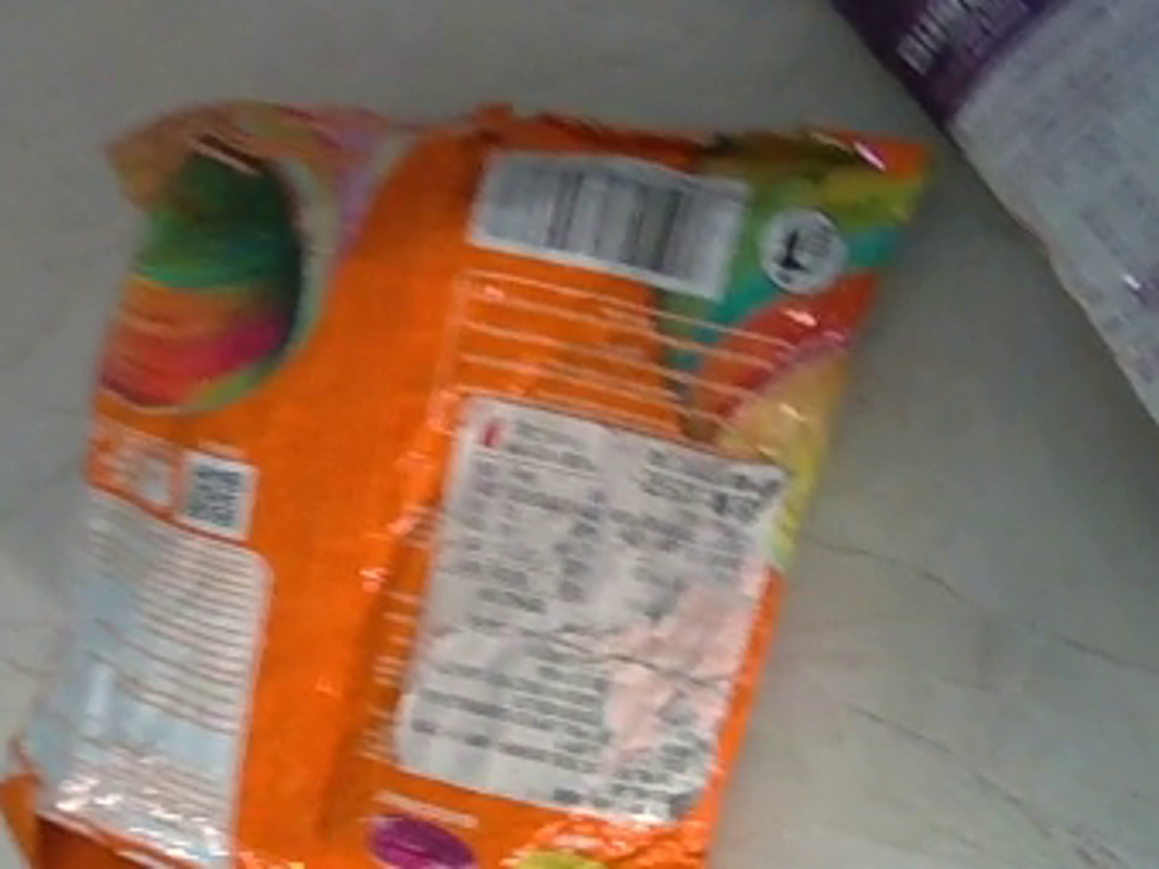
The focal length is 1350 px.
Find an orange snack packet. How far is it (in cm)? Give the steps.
Position in the image: (459, 432)
Edges: (91, 457), (762, 646)
Size in the image = √((762 - 91)² + (646 - 457)²) = 697 px
Actual size ≈ 11.1 cm
Distance from the camera = focal length · actual size / size in the image = 1350 · 11.1 / 697 = 21.5 cm
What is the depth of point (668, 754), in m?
0.20
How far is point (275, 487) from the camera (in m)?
0.20
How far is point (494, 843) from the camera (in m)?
0.21
